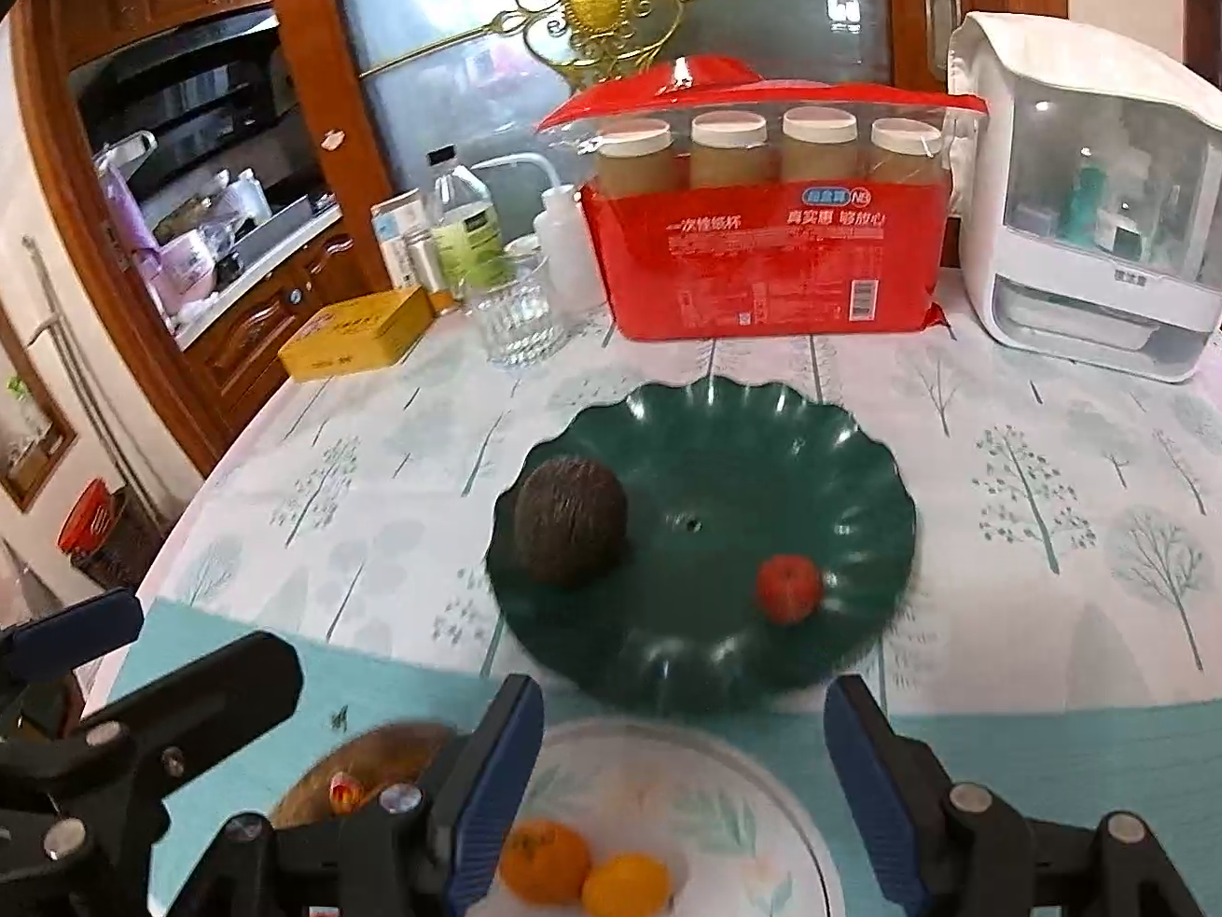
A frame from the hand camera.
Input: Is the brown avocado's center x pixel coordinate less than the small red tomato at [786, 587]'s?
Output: yes
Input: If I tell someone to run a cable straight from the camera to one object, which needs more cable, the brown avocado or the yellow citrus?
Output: the brown avocado
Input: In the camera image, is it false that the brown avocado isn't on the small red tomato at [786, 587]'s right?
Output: no
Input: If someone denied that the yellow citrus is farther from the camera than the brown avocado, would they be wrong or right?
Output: right
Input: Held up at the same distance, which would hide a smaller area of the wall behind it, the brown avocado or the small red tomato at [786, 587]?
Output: the small red tomato
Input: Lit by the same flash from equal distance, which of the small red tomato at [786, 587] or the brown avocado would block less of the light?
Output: the small red tomato
